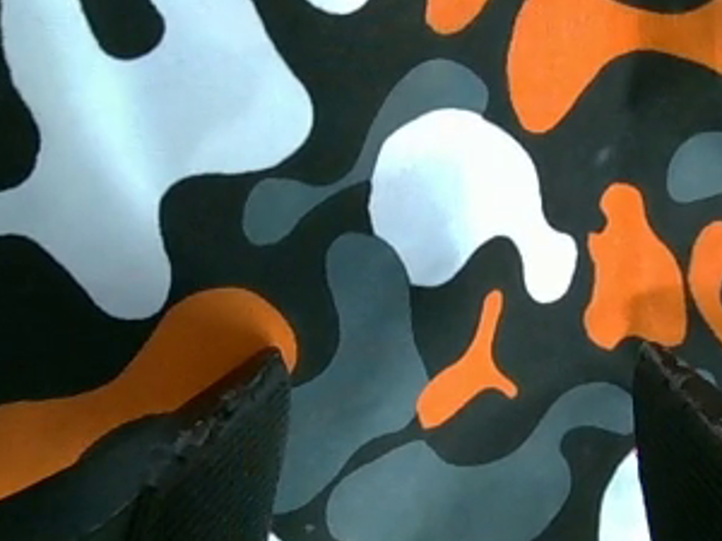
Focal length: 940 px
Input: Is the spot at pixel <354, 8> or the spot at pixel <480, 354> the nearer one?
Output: The spot at pixel <354, 8>
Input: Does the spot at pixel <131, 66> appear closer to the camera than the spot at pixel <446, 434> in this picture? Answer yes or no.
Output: Yes
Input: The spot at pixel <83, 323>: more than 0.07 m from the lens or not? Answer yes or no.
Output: Yes
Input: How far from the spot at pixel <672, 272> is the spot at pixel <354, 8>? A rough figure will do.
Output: 0.09 m
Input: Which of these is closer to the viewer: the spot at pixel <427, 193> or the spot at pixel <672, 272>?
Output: The spot at pixel <427, 193>
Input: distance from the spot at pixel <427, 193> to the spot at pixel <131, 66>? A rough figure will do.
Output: 0.05 m
